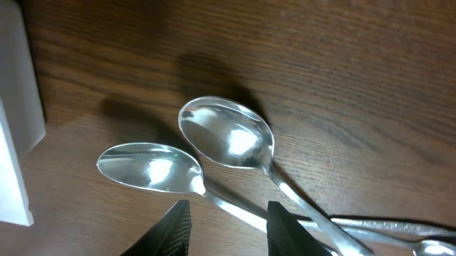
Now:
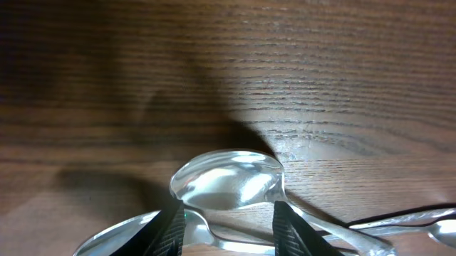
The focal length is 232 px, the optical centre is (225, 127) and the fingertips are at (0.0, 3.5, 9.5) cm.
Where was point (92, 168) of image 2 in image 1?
[127, 102]
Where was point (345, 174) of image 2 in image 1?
[331, 161]
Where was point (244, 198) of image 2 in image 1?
[233, 151]
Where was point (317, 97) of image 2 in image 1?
[311, 80]
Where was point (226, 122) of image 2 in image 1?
[234, 86]
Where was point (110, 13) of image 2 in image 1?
out of view
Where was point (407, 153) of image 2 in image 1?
[390, 154]
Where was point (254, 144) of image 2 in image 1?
[253, 105]
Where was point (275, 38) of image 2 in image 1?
[281, 24]
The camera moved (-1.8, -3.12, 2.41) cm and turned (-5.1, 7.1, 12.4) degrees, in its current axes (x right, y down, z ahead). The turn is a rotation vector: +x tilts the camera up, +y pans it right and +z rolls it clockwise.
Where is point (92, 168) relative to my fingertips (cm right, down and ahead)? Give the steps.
Match in image 1: (127, 102)
Lens distortion: small
Without the rotation = (127, 102) rotated by (5.1, -7.1, -12.4) degrees = (84, 105)
Disparity in y = 105 - 168 = -63 px
Pixels from centre = 105 - 127 = -22 px
Depth = (focal length * move down - pixels from centre * move ahead) / disparity = (232 * (-3.12) - (-22) * 2.41) / (-63) = (-723.84 - (-53.02)) / (-63) = -670.82 / (-63) = 10.6 cm
Right of the camera = (x - centre x) * depth / focal length = (92 - 225) * 10.6 / 232 = -6.1 cm
Down from the camera = (y - centre y) * depth / focal length = (168 - 127) * 10.6 / 232 = 1.9 cm
Offset = (right, down, depth) - fingertips = (-6.1, 1.9, 10.6) - (0.0, 3.5, 9.5) = (-6.1, -1.6, 1.1) cm
If I closed now, would that point be between the fingertips? no
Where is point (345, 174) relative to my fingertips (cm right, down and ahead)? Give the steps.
Match in image 1: (331, 161)
Lens distortion: small
Without the rotation = (331, 161) rotated by (5.1, -7.1, -12.4) degrees = (300, 120)
Disparity in y = 120 - 174 = -54 px
Pixels from centre = 120 - 127 = -7 px
Depth = (focal length * move down - pixels from centre * move ahead) / disparity = (232 * (-3.12) - (-7) * 2.41) / (-54) = (-723.84 - (-16.87)) / (-54) = -706.97 / (-54) = 13.1 cm
Right of the camera = (x - centre x) * depth / focal length = (345 - 225) * 13.1 / 232 = 6.8 cm
Down from the camera = (y - centre y) * depth / focal length = (174 - 127) * 13.1 / 232 = 2.7 cm
Offset = (right, down, depth) - fingertips = (6.8, 2.7, 13.1) - (0.0, 3.5, 9.5) = (6.8, -0.8, 3.6) cm
If I closed now, would that point be between the fingertips? no
